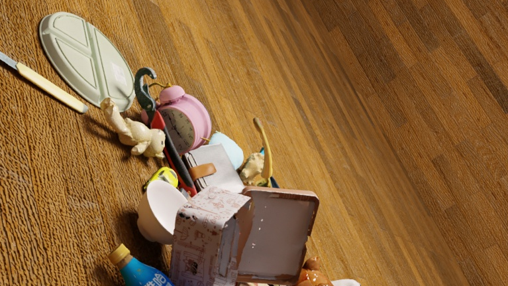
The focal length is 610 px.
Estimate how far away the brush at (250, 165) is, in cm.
148.6
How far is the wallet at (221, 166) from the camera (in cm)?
125.9
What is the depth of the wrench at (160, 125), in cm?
116.6
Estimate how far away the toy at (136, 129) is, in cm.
110.5
